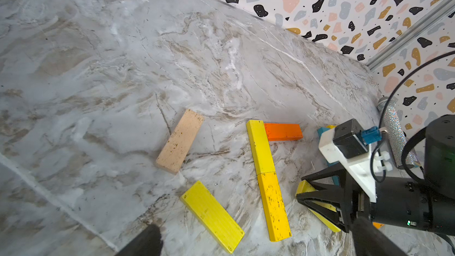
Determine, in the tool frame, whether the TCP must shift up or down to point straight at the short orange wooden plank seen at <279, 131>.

down

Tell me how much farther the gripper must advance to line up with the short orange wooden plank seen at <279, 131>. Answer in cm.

24.2 cm

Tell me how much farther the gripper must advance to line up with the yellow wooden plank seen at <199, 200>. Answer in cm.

10.6 cm

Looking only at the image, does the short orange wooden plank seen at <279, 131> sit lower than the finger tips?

no

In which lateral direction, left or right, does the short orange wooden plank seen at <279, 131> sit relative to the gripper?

right

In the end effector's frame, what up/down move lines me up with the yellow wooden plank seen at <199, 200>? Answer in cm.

down by 9.2 cm

